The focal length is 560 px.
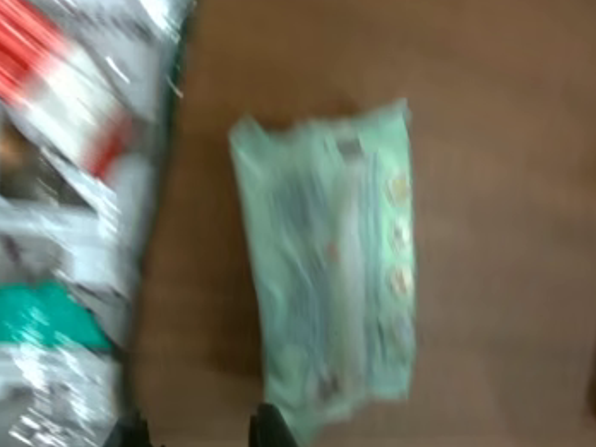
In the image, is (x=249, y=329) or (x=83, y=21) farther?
(x=249, y=329)

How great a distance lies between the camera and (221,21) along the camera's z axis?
203 millimetres

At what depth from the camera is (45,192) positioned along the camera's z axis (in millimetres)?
166

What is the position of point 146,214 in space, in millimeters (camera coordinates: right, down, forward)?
(-56, -3, 198)

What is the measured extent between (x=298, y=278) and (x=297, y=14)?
10.1 cm

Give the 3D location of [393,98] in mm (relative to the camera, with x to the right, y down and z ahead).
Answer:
(39, -53, 247)

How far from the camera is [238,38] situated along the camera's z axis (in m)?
0.21

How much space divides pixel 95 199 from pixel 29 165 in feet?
0.07

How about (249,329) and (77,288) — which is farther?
(249,329)

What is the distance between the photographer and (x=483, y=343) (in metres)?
0.30

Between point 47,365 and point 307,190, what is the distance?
107 mm

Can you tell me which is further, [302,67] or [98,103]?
[302,67]

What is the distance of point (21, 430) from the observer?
0.17 meters

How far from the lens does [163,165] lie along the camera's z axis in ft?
0.65

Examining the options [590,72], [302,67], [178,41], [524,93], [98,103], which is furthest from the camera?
[590,72]

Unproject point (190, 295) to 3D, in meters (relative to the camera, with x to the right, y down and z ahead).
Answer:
(-0.042, 0.028, 0.212)

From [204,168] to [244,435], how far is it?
0.12m

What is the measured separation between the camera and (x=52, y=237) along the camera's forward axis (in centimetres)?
16.9

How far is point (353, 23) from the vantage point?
0.759 feet

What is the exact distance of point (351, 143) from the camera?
0.689 feet

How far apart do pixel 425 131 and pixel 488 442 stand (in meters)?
0.17

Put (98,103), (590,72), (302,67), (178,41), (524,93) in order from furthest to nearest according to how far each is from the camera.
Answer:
(590,72)
(524,93)
(302,67)
(178,41)
(98,103)

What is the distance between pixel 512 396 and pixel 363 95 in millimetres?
189
